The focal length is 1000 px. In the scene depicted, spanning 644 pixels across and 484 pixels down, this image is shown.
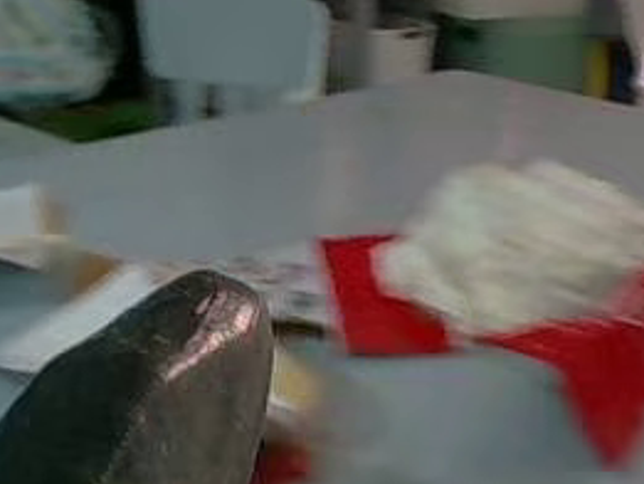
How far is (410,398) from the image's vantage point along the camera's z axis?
0.42 m

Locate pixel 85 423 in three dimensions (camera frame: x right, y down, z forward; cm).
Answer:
(-1.6, 1.3, 7.3)

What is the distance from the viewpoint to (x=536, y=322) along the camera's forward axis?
453 millimetres

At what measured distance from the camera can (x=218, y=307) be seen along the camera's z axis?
95mm

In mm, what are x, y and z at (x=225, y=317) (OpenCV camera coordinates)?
(-9, 7, 95)

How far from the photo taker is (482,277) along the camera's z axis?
478 millimetres

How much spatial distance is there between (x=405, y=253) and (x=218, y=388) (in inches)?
16.13

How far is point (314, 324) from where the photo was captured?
0.48 meters

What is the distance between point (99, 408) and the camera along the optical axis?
0.07 meters

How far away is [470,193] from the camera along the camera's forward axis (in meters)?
0.51

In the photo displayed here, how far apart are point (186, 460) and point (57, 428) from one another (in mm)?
12

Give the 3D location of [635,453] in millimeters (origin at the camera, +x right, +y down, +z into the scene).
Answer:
(124, 84, 384)

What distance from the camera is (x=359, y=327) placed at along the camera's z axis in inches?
18.39

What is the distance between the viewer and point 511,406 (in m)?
0.42
